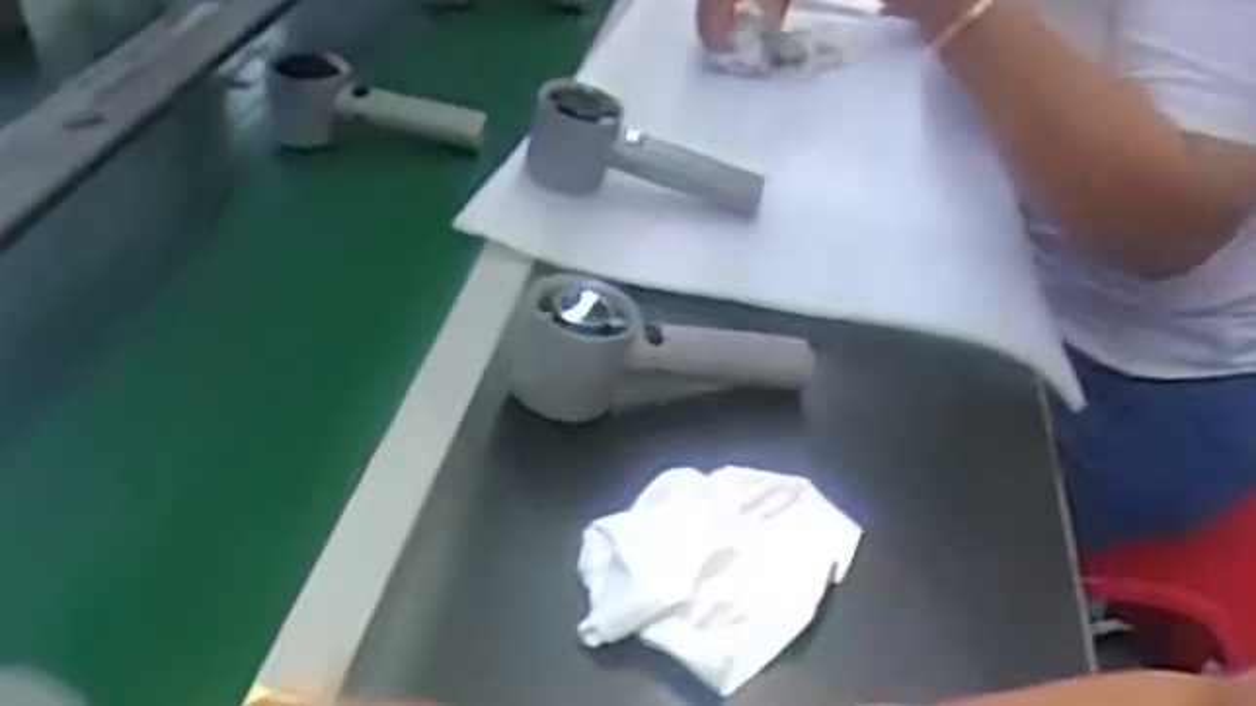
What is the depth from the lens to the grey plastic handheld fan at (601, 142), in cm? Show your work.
Edge pixels: (532, 126), (763, 184)
True span parallel to the image plane ≈ 15.1 cm
Span in the image = sqrt((763 - 532)^2 + (184 - 126)^2) = 238 px
Focal length ≈ 1210 px
Depth = focal length * true span / span in the image = 1210 * 15.1 / 238 = 76.8 cm
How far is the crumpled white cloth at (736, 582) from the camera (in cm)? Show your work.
Edge pixels: (577, 569), (849, 569)
True span parallel to the image plane ≈ 12.0 cm
Span in the image = 849 - 577 = 272 px
Depth = focal length * true span / span in the image = 1210 * 12.0 / 272 = 53.4 cm
